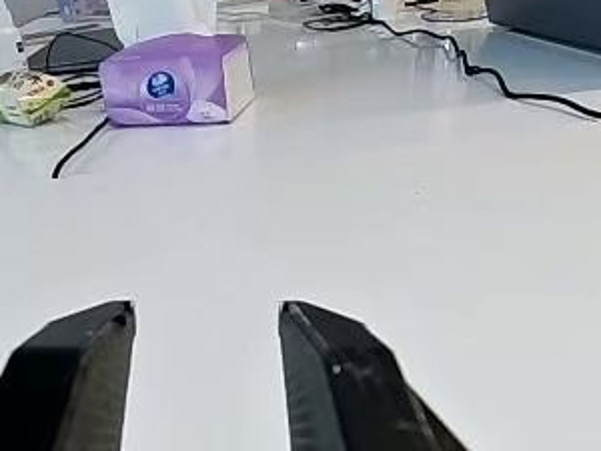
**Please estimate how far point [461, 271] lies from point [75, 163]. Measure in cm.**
A straight line from point [461, 271] to point [75, 163] would be 34.0 cm long.

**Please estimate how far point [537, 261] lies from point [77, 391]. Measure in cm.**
A straight line from point [537, 261] to point [77, 391] would be 29.3 cm long.

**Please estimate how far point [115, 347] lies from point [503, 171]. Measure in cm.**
A straight line from point [115, 347] to point [503, 171] would be 38.5 cm long.

